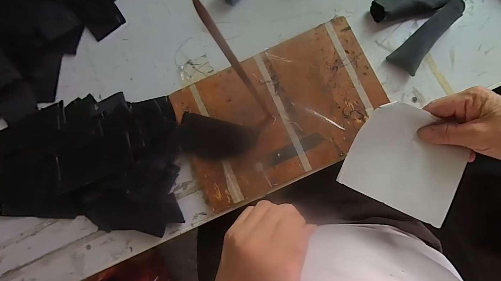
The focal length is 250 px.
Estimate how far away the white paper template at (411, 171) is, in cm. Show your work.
Edges: (355, 136), (459, 184)
True size: about 12.5 cm
Size in pixels = sqrt((459 - 355)^2 + (184 - 136)^2) = 115 px
Depth = focal length * true size / size in pixels = 250 * 12.5 / 115 = 27.2 cm
